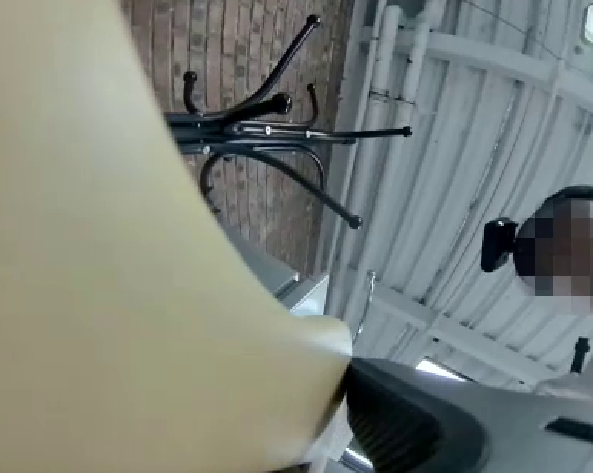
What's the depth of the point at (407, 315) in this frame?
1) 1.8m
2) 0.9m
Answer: 1
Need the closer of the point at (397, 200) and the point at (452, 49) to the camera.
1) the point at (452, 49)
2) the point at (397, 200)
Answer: 1
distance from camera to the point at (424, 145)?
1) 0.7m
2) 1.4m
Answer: 2
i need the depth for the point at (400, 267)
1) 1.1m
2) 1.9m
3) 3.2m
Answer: 2
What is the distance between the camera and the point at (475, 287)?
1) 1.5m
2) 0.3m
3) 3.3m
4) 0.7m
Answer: 1
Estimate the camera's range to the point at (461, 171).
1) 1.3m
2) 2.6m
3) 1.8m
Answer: 1
